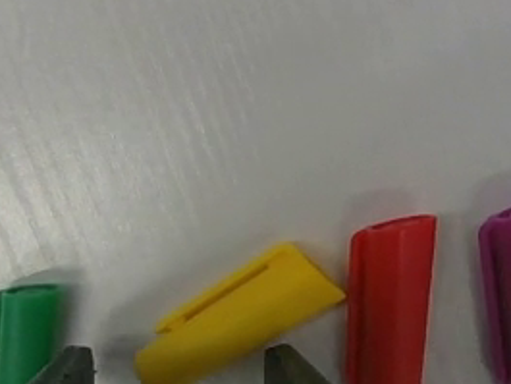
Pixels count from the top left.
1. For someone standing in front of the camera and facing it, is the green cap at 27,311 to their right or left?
Right
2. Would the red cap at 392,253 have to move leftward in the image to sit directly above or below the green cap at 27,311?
Yes
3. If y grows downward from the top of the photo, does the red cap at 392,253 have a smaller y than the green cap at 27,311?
Yes
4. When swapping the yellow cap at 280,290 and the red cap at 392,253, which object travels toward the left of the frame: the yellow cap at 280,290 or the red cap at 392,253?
The red cap
